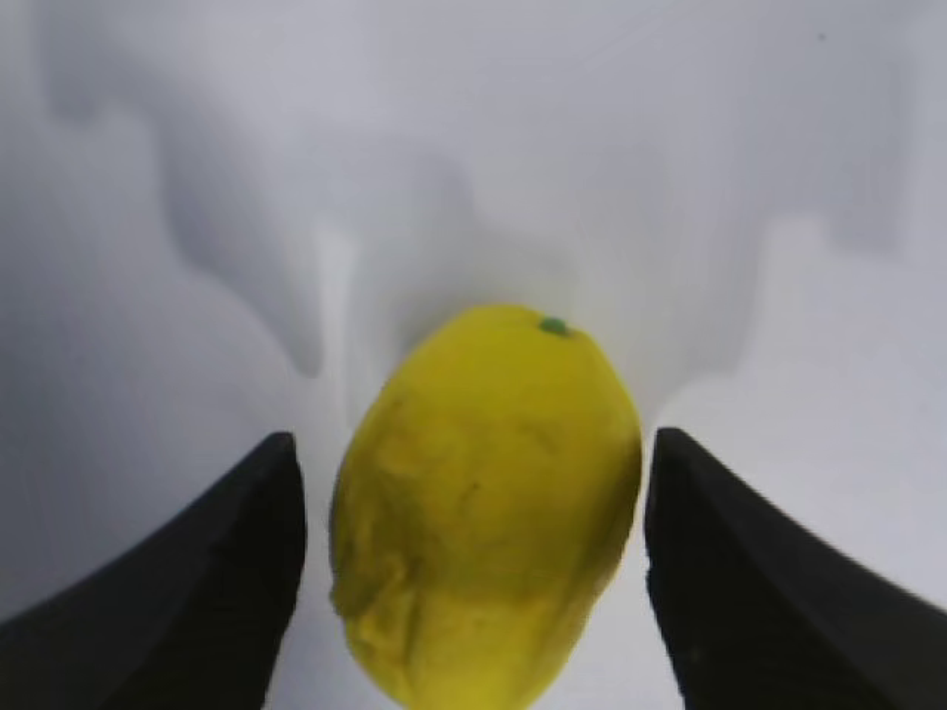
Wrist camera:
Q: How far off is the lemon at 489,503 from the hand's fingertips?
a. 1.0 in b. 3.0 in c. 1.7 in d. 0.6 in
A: a
